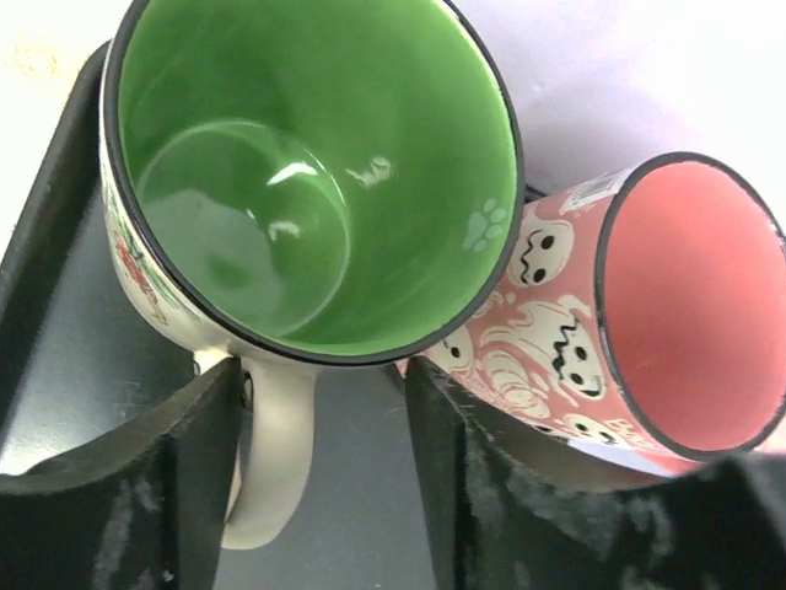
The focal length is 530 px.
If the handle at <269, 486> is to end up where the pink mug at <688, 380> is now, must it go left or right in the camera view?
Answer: right
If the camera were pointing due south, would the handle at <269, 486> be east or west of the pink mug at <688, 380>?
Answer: east
